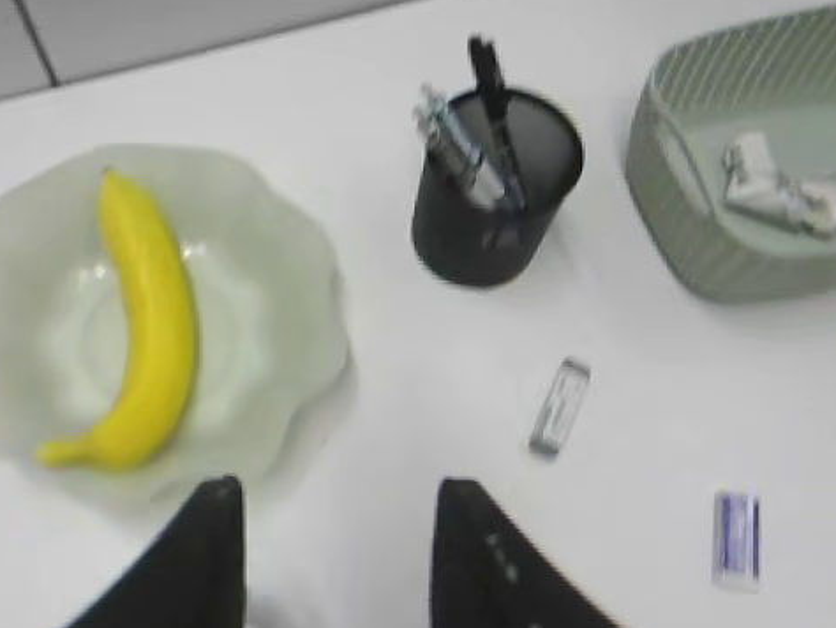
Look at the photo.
> Is the pen holder at (473, 247) on the left or right of the gripper as seen in the photo?
right
> Straight-line distance, gripper fingertips to the plate at (30, 327)? I need it in cm. No need to be exact. Leave out the unit.
41
> How far does the hand need to go straight ahead to be even with the pen holder at (473, 247)? I need it in cm. No need to be exact. Leave out the unit.
36
> Camera distance of the banana at (145, 415)? I need it in cm. No need to be exact. Leave out the unit.
45
> Estimate the left/right move needed to align the gripper with the banana at (145, 415). I need it in cm. No need to be exact.
left: 9
